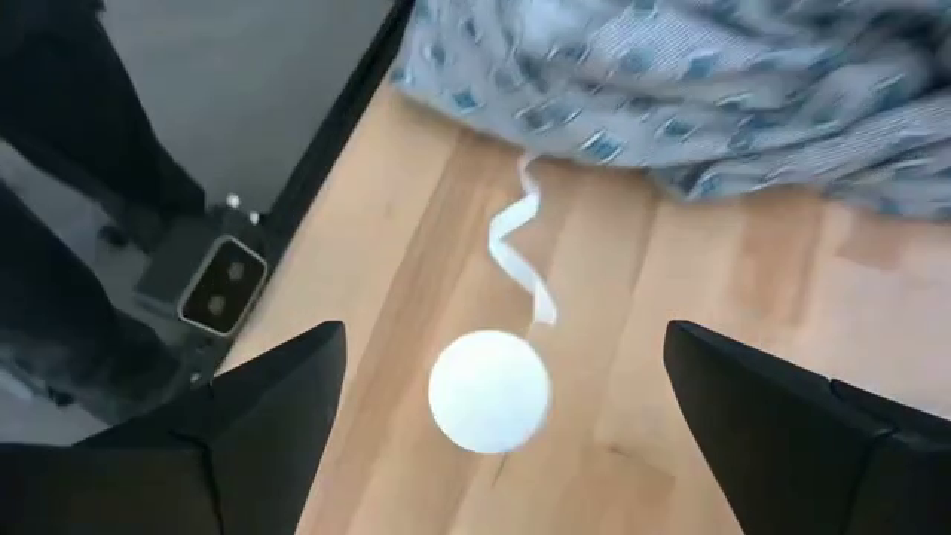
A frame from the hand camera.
Tell me how to nudge the arm so it's aiming right at the large grey patterned cloth at pixel (670, 89). (in centimeters) Answer in JSON. Positive means right and down.
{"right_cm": 8.4, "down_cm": -5.5}

Q: fingertip offset to the cap at pixel (488, 390) in gripper frame (centimeters)? Answer in JSON. Positive means right and down and forward.
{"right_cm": -0.5, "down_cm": 6.4, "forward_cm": 7.8}

Project the fingertip-to-large grey patterned cloth at pixel (670, 89) vector onto the approach axis: how long is it (centimeters)? Answer in JSON.
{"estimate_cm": 15.3}

